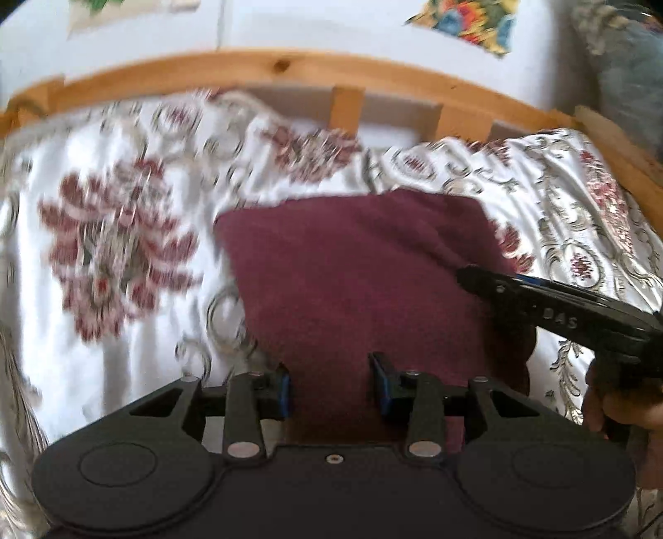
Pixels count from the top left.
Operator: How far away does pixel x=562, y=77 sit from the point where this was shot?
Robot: ~0.444 m
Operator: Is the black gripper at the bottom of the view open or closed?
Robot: The gripper is open, with a visible gap between its two fingers.
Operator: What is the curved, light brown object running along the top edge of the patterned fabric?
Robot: It appears to be a wooden rail or frame.
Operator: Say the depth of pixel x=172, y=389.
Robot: ~0.085 m
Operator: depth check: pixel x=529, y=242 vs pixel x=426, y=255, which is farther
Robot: pixel x=529, y=242
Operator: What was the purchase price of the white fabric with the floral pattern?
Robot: The price of the fabric cannot be determined from the photo.
